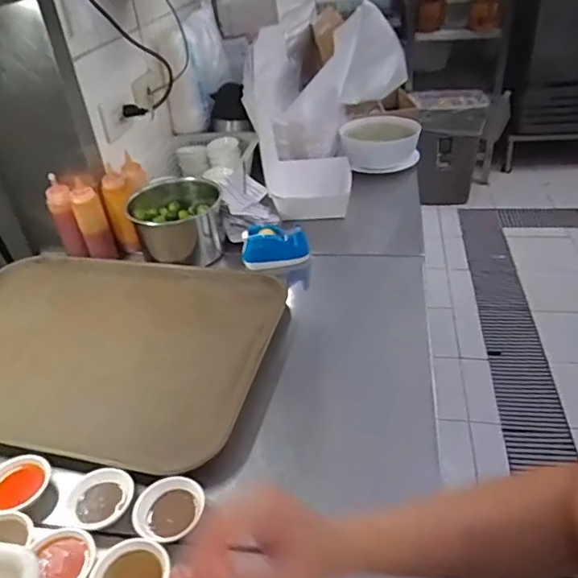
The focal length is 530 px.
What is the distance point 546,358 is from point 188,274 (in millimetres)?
1494

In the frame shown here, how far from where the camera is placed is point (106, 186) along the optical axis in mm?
987

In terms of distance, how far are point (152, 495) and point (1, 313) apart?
507mm

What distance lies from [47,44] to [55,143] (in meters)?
0.172

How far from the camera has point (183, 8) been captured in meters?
1.297

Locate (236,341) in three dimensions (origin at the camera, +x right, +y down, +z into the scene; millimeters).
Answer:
(-79, 79, 796)

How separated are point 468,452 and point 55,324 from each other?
1.326 m

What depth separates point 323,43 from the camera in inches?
51.30

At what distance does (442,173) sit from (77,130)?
218.3 cm

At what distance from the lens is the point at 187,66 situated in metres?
1.276

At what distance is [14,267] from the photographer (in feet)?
3.314

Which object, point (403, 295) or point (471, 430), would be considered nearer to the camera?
point (403, 295)

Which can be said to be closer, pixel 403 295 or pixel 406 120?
pixel 403 295

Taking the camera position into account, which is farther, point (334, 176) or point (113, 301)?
point (334, 176)

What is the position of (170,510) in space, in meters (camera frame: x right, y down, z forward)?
(-0.127, 0.238, 0.568)

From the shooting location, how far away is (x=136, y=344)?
0.837 m

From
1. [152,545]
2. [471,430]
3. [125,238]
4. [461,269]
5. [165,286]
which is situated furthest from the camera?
[461,269]

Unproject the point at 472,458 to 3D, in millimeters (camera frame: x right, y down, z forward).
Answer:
(579, 533, 1667)

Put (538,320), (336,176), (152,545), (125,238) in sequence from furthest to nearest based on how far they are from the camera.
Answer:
(538,320) → (336,176) → (125,238) → (152,545)

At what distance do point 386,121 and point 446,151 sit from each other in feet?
5.010

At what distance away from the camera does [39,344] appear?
0.854 meters

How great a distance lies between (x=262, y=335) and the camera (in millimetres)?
760

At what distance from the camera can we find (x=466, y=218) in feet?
9.011
